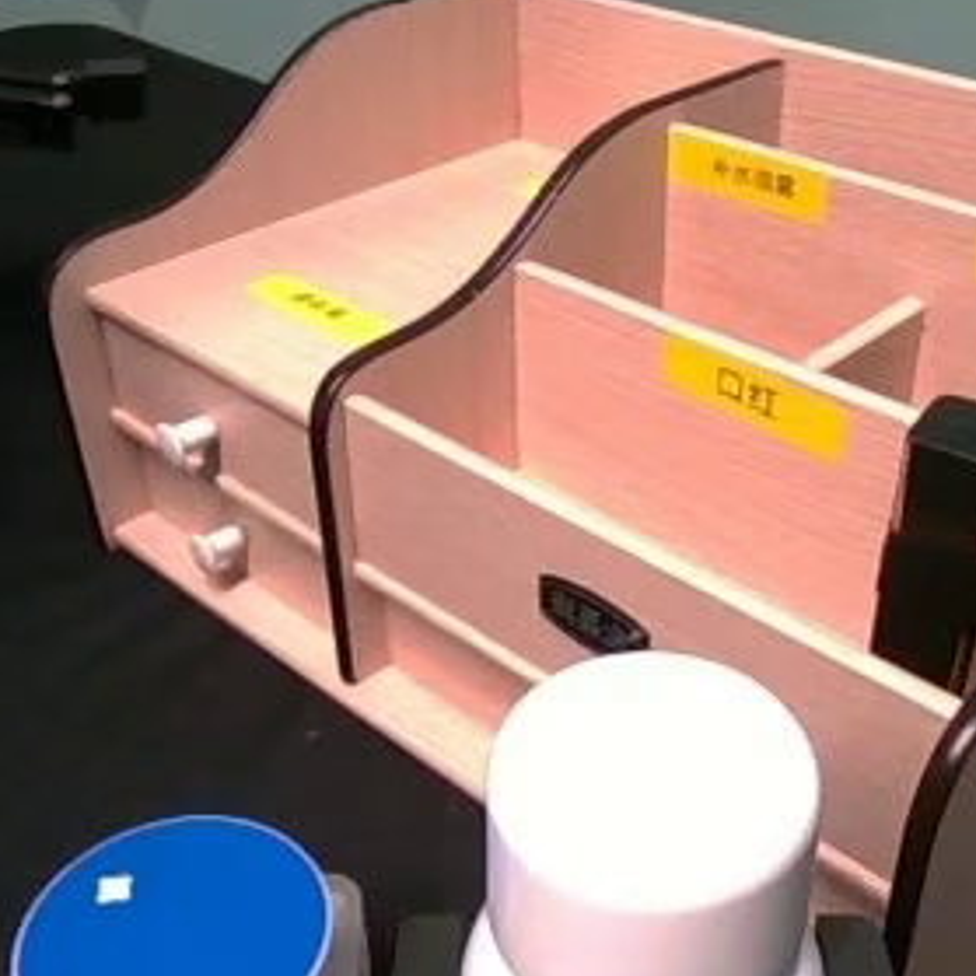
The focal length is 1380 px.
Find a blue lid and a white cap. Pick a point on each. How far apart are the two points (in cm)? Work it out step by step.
Blue lid: pixel (176, 939), depth ≈ 23.3 cm
White cap: pixel (648, 788), depth ≈ 13.3 cm
Gap across the image ≈ 8.7 cm
Depth gap = 23.3 − 13.3 = 10.0 cm
Total distance = √(gap across the image² + depth gap²) = √(8.7² + 10.0²) = 13.3 cm
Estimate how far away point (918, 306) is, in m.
0.331
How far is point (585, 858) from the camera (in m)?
0.127
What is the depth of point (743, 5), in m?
0.558
